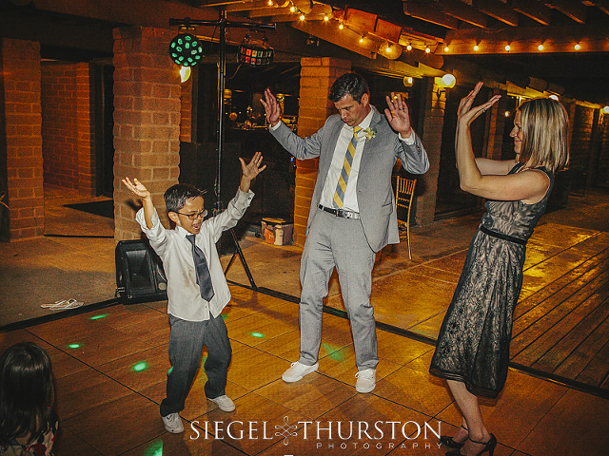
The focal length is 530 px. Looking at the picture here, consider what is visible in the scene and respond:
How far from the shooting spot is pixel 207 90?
8716 millimetres

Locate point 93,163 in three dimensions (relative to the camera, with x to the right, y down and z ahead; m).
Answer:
(-3.89, -1.19, 9.85)

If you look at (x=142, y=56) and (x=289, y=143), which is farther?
(x=142, y=56)

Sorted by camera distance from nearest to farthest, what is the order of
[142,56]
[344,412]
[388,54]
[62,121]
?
1. [344,412]
2. [142,56]
3. [388,54]
4. [62,121]

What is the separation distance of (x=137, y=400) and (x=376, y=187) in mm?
1843

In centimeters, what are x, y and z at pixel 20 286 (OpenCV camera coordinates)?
(-261, 54, 491)

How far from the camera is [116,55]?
5.48 meters

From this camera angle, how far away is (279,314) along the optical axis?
450cm

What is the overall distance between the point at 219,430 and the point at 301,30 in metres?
4.90

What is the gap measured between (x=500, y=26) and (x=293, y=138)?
177 inches

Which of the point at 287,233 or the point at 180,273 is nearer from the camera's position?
the point at 180,273

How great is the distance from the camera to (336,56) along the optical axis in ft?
21.9

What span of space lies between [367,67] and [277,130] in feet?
14.4

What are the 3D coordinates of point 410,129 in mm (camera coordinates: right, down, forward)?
(563, -522, 2787)

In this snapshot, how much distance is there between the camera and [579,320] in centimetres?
484

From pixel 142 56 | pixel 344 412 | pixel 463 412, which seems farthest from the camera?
pixel 142 56

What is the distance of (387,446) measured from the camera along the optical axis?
2.73 metres

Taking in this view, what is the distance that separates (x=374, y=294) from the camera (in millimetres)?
5287

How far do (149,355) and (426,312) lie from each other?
2.51 m

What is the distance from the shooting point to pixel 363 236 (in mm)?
3132

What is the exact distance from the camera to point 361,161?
3.11 metres

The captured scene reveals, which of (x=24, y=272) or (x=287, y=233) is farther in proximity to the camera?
(x=287, y=233)

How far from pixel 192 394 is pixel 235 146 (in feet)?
12.7
